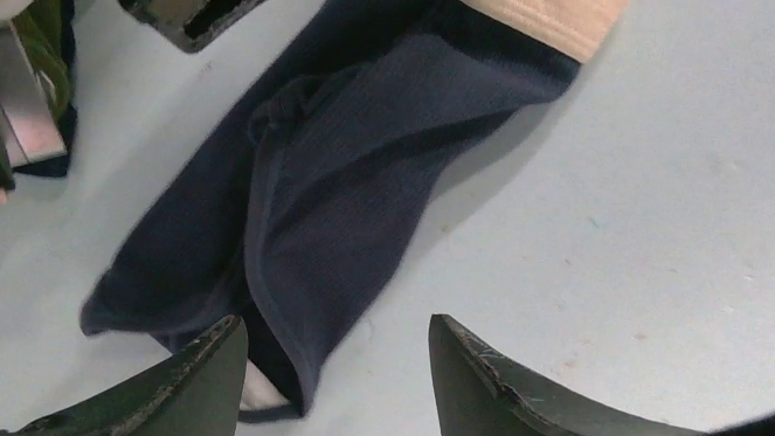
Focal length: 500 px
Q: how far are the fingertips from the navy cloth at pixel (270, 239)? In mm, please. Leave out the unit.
47
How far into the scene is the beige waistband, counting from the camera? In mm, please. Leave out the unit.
169
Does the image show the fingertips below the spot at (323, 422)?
no
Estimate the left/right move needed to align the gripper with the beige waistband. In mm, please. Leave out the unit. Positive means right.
78
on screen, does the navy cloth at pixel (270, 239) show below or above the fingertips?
above
